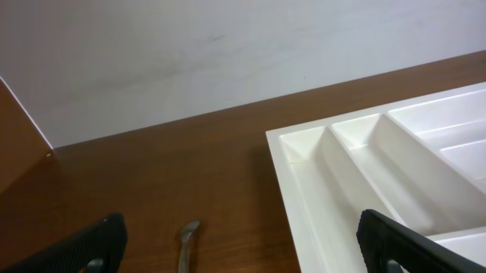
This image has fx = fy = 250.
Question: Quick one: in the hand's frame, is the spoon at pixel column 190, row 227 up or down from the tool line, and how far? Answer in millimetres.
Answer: 172 millimetres down

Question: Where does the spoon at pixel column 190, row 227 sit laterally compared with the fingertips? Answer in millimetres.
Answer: 69 millimetres left

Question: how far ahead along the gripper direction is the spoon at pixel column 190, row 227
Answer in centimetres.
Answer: 16.2 centimetres

